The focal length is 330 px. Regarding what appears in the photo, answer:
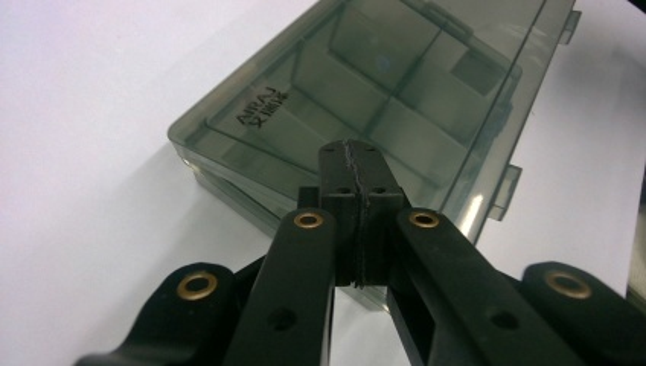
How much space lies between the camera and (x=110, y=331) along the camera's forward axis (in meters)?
0.15

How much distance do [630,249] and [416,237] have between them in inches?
10.81

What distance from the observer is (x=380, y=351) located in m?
0.18

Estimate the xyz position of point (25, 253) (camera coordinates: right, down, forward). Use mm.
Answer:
(-142, 34, 157)

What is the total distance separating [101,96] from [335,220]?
0.19 metres

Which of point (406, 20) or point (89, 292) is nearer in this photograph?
point (89, 292)

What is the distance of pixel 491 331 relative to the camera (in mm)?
49

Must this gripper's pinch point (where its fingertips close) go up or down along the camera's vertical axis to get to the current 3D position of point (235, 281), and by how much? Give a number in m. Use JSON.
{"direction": "down", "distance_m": 0.017}

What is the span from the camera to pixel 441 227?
0.251 feet

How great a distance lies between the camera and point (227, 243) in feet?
0.59

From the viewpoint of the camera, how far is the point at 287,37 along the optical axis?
0.647ft

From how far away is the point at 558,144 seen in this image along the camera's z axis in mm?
276

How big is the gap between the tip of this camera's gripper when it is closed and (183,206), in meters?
0.11

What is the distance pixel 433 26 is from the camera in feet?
0.79

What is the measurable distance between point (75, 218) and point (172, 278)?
0.14 m

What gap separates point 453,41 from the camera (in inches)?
9.50

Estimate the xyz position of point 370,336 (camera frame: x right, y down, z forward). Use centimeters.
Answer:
(2.6, 8.3, 17.9)

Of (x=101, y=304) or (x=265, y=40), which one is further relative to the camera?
(x=265, y=40)

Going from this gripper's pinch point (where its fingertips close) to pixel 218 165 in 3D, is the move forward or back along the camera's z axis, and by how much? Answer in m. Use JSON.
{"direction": "forward", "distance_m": 0.047}

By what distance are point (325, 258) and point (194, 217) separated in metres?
0.14

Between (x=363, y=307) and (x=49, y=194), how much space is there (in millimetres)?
176

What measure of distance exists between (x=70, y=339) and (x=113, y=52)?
0.17 m

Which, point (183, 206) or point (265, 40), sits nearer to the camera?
point (183, 206)

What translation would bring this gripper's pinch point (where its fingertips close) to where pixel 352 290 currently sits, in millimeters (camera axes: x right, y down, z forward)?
(6, 57, 70)

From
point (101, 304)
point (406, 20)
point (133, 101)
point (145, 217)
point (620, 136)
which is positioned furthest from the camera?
point (620, 136)

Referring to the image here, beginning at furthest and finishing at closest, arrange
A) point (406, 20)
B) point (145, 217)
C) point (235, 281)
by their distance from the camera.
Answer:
point (406, 20) → point (145, 217) → point (235, 281)

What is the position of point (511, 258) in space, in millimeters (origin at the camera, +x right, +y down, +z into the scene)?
(125, 50, 219)
